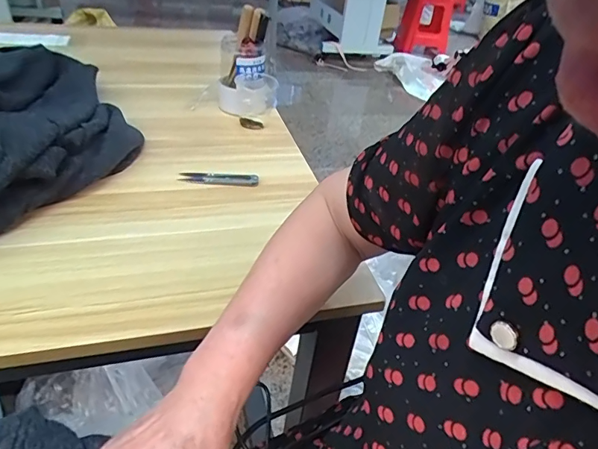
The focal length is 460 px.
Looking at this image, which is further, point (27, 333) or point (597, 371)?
point (27, 333)

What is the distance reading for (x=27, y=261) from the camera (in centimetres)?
44.8

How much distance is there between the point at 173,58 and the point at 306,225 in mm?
741

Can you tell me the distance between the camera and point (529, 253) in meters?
0.188

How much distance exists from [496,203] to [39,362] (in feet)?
1.210

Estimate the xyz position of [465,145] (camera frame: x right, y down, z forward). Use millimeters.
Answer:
(85, -40, 233)

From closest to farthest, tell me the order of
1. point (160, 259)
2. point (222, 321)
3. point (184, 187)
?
1. point (222, 321)
2. point (160, 259)
3. point (184, 187)

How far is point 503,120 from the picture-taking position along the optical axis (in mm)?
217

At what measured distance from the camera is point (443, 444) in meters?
0.219

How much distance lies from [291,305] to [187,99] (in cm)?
54.8

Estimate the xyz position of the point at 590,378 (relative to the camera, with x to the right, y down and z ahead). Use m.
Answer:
(0.101, 0.053, 0.159)

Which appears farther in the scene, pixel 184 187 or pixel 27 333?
pixel 184 187

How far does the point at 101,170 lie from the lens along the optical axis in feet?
1.840

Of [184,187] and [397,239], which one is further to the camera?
[184,187]

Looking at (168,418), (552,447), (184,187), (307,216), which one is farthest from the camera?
(184,187)

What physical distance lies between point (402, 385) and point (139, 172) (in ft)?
1.538

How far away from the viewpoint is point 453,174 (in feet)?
0.798

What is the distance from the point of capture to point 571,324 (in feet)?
0.552

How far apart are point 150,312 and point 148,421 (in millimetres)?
143

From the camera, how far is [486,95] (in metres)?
0.222

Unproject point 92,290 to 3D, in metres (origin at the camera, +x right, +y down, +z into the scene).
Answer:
(-0.193, 0.061, 0.426)

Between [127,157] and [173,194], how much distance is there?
89mm

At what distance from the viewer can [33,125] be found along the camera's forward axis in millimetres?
531
